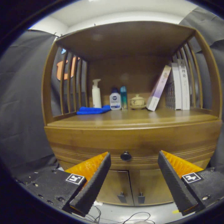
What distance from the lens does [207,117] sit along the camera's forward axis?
177 millimetres

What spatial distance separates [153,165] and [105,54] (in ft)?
2.012

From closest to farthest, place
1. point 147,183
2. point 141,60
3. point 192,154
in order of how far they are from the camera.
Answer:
point 192,154 < point 147,183 < point 141,60

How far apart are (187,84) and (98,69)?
19.34 inches

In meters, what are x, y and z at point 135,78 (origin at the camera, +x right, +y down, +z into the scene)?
(0.122, -0.213, 0.520)

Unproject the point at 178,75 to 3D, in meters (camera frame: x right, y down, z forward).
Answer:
(0.264, -0.180, 0.322)

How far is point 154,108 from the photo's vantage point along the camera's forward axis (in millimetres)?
378

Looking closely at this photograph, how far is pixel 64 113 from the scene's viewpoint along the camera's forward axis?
384mm

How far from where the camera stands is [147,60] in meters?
0.484

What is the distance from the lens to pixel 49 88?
0.974 feet

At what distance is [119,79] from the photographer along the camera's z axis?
540 mm

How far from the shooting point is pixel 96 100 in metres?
0.511

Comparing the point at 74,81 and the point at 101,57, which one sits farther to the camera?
the point at 101,57

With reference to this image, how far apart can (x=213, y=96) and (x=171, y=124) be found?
169 mm

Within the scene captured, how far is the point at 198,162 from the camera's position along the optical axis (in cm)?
17.2

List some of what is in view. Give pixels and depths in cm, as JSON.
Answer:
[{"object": "table", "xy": [136, 119], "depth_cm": 27.0}]

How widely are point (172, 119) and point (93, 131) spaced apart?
0.200 metres

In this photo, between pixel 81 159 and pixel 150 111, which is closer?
pixel 81 159
